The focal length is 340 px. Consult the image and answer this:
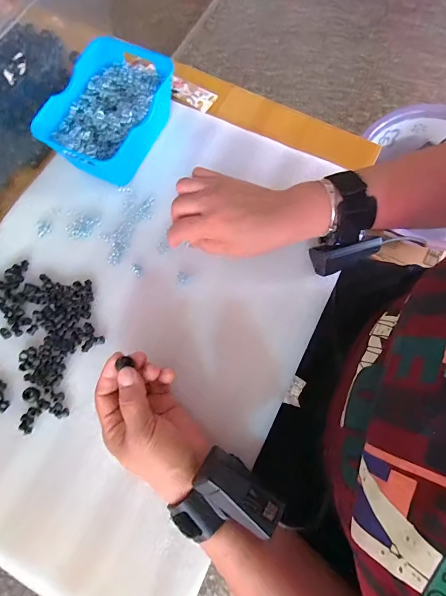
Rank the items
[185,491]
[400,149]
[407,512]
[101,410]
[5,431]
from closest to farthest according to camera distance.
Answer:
[407,512] < [185,491] < [101,410] < [5,431] < [400,149]

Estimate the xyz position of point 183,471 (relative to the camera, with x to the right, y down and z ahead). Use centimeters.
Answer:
(-3.2, 14.0, 27.4)

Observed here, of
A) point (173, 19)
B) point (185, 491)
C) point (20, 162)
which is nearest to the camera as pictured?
point (185, 491)

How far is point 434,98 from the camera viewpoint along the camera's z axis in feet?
3.44

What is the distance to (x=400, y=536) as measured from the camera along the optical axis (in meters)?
0.17

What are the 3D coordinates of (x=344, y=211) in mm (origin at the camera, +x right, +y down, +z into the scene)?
(111, -79, 310)

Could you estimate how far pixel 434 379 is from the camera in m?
0.18

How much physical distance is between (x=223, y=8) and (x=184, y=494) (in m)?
1.53

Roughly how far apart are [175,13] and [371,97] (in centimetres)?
78.7

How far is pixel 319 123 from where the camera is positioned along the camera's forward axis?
451 millimetres

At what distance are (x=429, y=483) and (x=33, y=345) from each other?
0.36 m

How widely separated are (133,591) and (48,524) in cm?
9.2

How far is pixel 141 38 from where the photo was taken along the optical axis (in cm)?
125.0

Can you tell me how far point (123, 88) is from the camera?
1.308 feet

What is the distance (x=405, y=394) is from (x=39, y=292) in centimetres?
35.8

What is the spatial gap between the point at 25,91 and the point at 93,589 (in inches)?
21.76

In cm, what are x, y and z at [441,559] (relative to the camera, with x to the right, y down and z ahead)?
(9.8, 11.7, 15.2)

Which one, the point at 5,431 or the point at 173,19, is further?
the point at 173,19

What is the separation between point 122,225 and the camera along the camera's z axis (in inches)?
15.39

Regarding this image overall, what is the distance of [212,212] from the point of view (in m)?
0.31

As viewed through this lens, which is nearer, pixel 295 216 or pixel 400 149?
pixel 295 216

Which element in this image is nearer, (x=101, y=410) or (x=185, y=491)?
(x=185, y=491)

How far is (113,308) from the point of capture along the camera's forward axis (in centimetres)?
36.6
